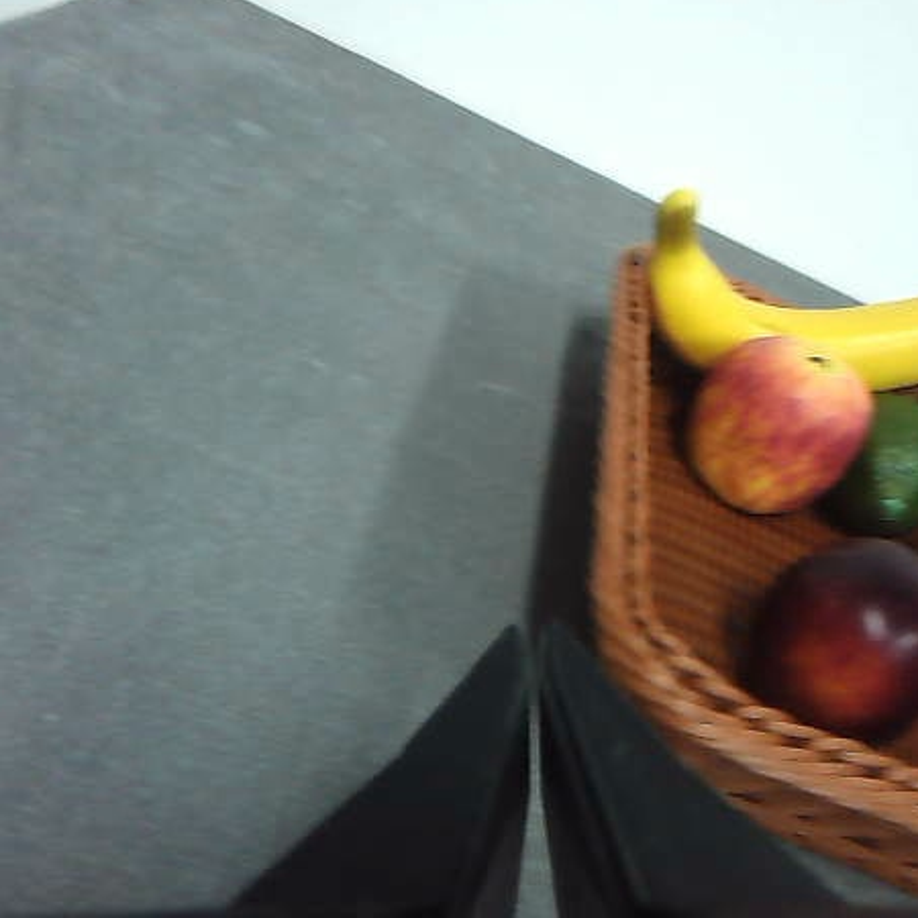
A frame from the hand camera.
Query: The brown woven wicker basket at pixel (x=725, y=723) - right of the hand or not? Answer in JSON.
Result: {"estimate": true}
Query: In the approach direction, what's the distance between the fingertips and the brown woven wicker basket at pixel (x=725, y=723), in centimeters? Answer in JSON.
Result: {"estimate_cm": 7.7}
